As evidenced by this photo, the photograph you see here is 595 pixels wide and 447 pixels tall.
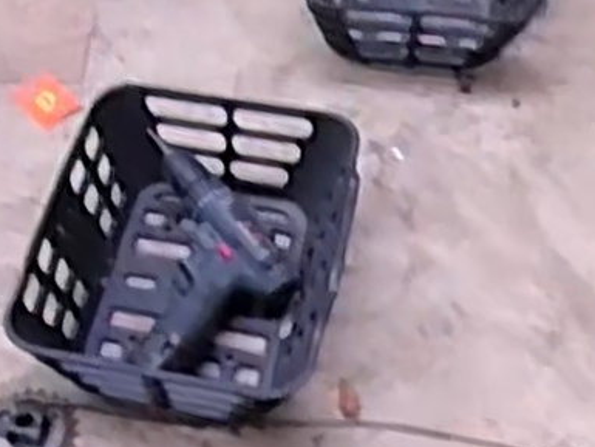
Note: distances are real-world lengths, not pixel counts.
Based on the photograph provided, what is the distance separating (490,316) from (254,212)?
0.25 meters

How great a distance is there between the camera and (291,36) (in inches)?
55.34

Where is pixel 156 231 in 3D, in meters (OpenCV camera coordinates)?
(-0.145, 0.008, 1.196)

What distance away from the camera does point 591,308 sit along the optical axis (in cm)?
116.3

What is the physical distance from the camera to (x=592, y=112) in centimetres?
134.4

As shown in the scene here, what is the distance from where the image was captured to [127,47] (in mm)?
1383

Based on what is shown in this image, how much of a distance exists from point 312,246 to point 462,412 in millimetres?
208

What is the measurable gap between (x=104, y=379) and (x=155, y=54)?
1.580ft

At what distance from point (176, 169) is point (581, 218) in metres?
0.42

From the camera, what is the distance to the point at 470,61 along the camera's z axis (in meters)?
1.38

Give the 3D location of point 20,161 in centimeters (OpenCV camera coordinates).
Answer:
(-30.6, -6.8, 126.8)

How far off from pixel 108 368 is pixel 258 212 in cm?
24.3

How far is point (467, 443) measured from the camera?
3.471 feet

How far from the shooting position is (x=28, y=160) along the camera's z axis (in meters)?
1.27

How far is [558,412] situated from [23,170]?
60.0 centimetres

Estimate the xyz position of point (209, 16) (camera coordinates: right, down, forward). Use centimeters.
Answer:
(-10.9, -25.6, 142.7)

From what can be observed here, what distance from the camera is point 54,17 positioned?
1409 mm

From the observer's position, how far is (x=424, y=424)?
1065 millimetres
